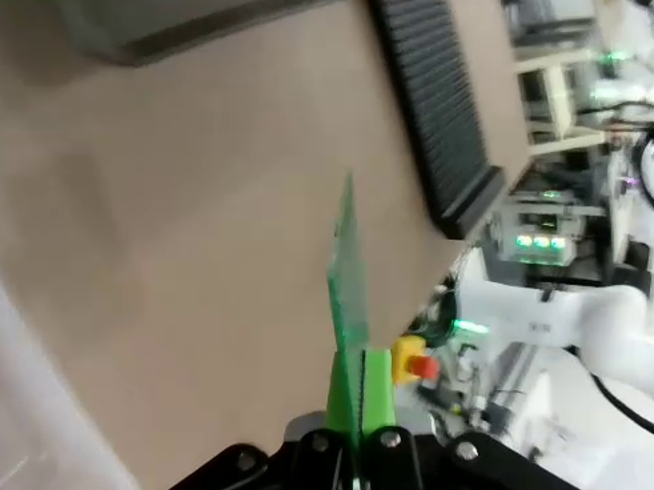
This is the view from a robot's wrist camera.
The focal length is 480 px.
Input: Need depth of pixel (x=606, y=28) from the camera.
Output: About 1.820 m.
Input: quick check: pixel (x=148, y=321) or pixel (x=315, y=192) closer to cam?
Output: Pixel (x=148, y=321).
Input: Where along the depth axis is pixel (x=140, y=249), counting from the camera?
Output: About 0.347 m.
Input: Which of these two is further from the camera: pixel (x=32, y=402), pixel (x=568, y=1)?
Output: Pixel (x=568, y=1).
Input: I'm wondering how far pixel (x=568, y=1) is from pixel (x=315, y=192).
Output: About 3.638 m.
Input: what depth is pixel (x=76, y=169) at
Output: About 0.304 m.
